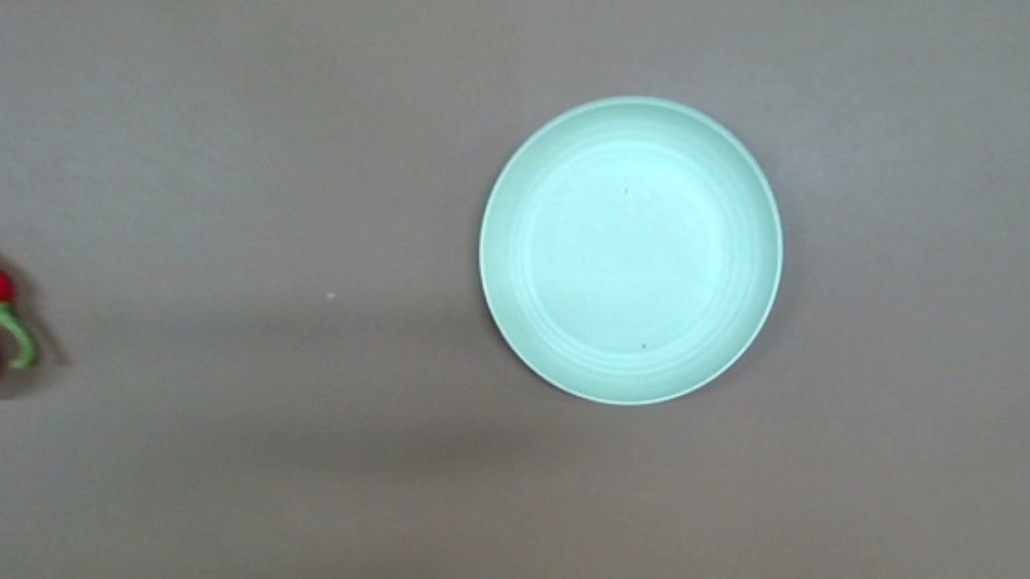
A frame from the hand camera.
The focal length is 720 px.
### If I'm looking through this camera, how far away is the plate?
About 544 mm.

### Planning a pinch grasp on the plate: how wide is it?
About 226 mm.

